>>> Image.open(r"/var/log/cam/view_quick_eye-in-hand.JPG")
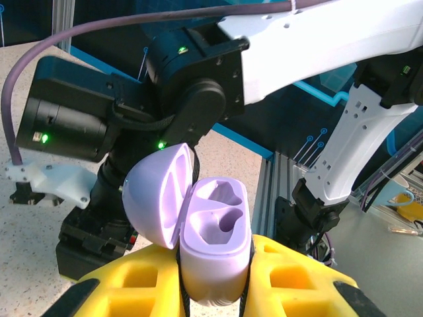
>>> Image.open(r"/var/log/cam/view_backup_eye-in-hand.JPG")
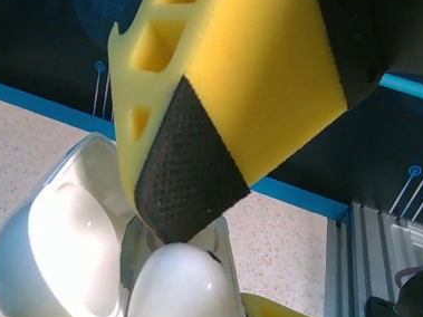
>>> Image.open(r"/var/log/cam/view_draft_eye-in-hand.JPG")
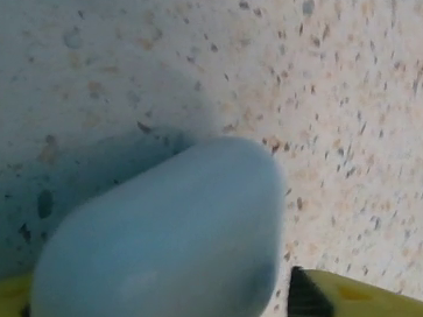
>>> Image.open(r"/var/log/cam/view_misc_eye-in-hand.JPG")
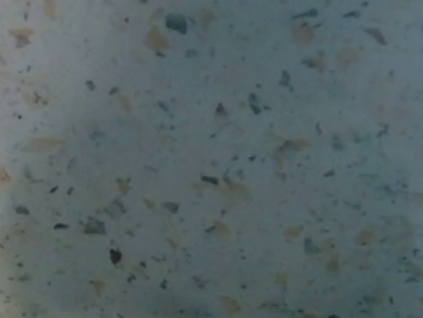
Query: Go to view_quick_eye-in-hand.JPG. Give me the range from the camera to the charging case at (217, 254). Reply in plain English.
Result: The camera sees the charging case at (217, 254) at a depth of 6.7 cm.
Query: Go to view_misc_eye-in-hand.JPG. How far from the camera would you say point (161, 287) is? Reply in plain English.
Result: Point (161, 287) has a depth from the camera of 8.6 cm.
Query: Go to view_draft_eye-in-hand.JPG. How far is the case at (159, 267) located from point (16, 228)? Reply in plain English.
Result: In the real scene, the case at (159, 267) and point (16, 228) are separated by 3.8 cm, point to point.
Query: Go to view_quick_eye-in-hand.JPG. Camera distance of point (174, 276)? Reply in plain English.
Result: The camera sees point (174, 276) at a depth of 6.9 cm.
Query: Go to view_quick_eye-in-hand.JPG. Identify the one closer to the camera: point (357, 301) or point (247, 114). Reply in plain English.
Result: Of point (357, 301) and point (247, 114), the one in front from the camera's view is point (357, 301).
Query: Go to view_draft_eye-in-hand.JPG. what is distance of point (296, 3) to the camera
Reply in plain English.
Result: The camera is separated from point (296, 3) by 12.1 cm.
